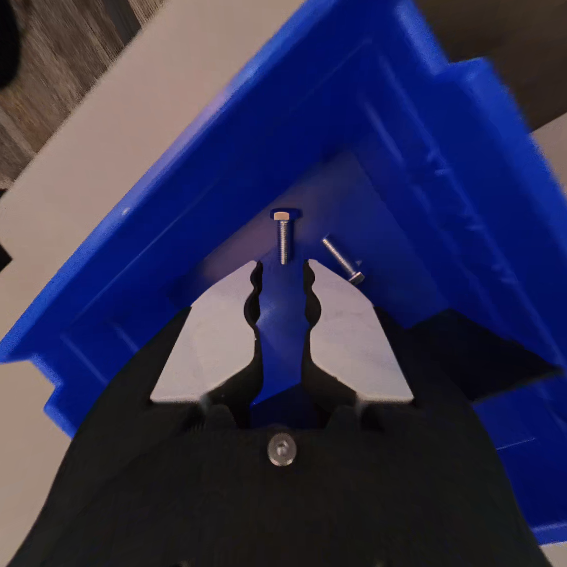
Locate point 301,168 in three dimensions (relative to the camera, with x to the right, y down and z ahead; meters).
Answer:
(0.011, -0.071, 0.147)

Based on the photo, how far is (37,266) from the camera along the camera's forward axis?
0.745 feet

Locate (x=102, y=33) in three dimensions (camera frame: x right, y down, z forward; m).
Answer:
(-0.622, -0.858, 0.817)

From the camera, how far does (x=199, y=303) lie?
9.4cm

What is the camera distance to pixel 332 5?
5.6 cm

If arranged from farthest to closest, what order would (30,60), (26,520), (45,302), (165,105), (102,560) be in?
(30,60) → (26,520) → (165,105) → (45,302) → (102,560)

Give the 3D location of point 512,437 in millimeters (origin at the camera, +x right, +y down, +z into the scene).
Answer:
(177, 119, 184)

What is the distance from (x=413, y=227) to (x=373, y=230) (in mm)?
28

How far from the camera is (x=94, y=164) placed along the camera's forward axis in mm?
188

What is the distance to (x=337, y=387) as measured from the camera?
0.214 ft

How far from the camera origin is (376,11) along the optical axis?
0.211 ft

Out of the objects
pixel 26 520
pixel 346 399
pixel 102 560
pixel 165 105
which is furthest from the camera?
pixel 26 520

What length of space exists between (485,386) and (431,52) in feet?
0.40

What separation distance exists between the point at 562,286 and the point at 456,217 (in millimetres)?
39

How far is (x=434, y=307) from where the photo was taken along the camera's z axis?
0.17 m

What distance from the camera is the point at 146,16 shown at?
783mm

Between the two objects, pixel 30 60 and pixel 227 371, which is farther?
pixel 30 60

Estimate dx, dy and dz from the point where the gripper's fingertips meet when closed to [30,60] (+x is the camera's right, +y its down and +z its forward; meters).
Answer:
(-0.942, -0.818, 0.742)

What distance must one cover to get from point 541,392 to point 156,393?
17.9cm

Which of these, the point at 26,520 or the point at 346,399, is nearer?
the point at 346,399

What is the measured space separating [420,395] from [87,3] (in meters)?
1.40

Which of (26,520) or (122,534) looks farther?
(26,520)

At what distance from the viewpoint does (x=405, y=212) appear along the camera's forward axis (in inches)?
5.32

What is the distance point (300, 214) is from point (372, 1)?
110 millimetres

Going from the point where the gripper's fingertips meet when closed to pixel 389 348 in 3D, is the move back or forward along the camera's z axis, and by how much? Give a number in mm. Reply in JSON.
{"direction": "back", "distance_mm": 66}

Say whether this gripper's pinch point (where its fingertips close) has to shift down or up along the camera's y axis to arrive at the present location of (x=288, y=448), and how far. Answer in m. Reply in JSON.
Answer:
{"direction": "down", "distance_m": 0.046}

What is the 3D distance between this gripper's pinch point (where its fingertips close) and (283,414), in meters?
0.12
